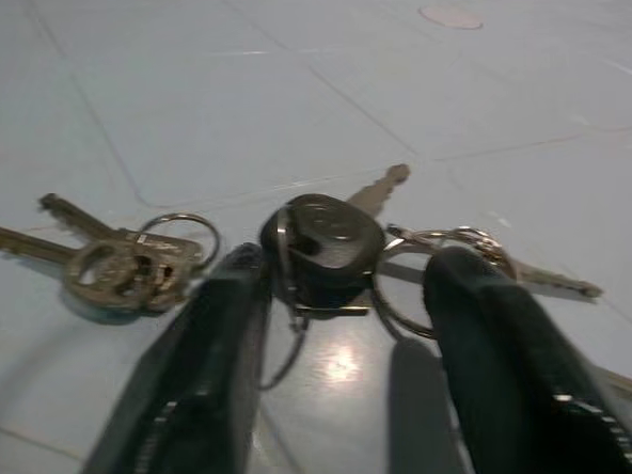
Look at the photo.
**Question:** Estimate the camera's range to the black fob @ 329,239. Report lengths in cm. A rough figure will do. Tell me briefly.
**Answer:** About 12 cm from the camera.

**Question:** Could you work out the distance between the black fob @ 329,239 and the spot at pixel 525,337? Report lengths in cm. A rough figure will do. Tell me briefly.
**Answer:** ~6 cm

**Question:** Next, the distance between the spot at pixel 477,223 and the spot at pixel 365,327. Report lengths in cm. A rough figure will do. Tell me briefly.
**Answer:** Estimated: 6 cm.

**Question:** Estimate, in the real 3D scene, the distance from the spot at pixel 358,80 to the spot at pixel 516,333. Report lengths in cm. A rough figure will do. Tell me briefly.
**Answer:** That's roughly 18 cm.

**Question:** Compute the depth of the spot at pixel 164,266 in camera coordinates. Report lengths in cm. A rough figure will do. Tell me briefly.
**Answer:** The camera is 11 cm from the spot at pixel 164,266.

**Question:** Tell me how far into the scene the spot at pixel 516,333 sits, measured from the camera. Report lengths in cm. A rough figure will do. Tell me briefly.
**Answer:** It's 7 cm away.

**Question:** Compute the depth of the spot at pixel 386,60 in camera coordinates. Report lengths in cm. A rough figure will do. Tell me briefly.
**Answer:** Around 24 cm.

